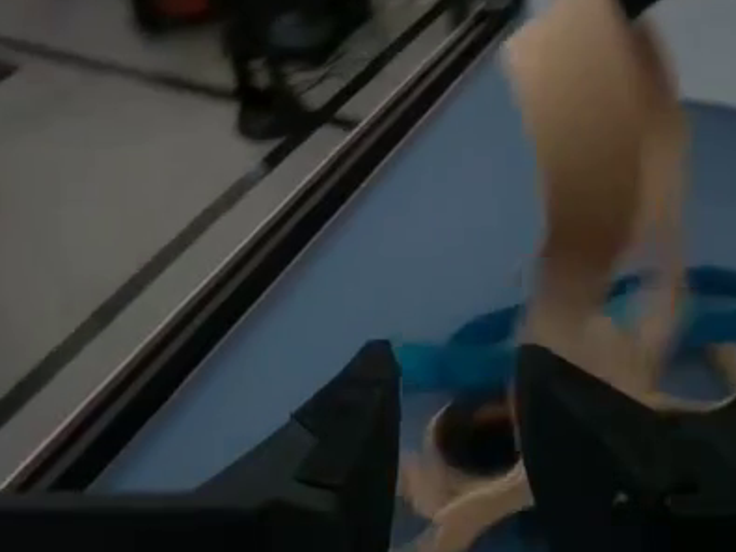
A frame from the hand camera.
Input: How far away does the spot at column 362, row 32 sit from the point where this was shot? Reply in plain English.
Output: 241 centimeters from the camera.
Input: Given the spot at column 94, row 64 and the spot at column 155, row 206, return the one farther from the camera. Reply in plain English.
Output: The spot at column 94, row 64 is further.
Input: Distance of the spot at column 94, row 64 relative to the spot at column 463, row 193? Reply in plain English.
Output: Close to 266 centimeters.
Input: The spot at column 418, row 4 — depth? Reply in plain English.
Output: Depth: 251 centimeters.
